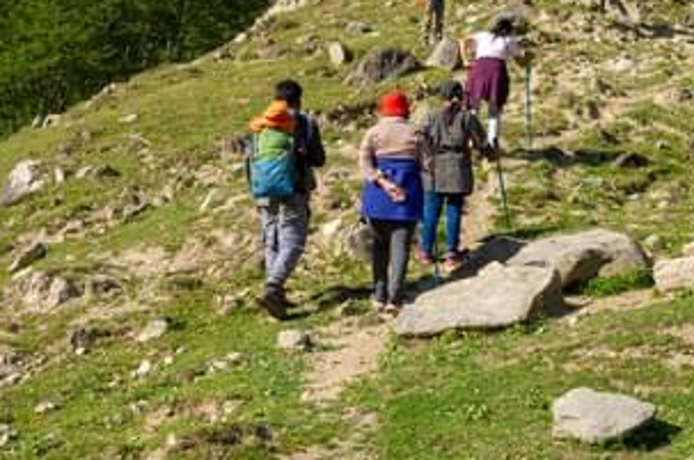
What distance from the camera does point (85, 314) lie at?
15.6 m

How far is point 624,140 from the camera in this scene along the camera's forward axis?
1893cm

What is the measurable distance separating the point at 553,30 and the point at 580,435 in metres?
19.2

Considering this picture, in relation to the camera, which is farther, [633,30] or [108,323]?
[633,30]

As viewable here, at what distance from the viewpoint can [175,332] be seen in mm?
13958

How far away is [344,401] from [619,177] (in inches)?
344

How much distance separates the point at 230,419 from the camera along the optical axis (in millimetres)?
10142

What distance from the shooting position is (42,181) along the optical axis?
24.1m

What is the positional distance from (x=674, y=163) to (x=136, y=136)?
1277 centimetres

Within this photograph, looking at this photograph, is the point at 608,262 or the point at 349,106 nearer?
the point at 608,262

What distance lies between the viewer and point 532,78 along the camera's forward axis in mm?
22688

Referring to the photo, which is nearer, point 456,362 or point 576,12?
point 456,362

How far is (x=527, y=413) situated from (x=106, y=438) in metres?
4.13

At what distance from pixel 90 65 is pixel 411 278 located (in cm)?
4389

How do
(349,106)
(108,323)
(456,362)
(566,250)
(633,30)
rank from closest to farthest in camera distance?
(456,362) < (566,250) < (108,323) < (349,106) < (633,30)

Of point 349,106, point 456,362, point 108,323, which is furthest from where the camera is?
point 349,106

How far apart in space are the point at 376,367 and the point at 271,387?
1.06 metres

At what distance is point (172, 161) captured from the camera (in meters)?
22.8

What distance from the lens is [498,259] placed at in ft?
44.0

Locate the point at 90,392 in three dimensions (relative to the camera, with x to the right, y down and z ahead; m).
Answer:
(-2.79, 1.77, 12.42)

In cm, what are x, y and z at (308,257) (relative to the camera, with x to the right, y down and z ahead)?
(-53, 38, 1534)

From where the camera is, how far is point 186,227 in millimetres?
17986

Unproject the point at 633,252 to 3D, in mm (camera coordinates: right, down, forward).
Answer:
(3428, 289, 12408)
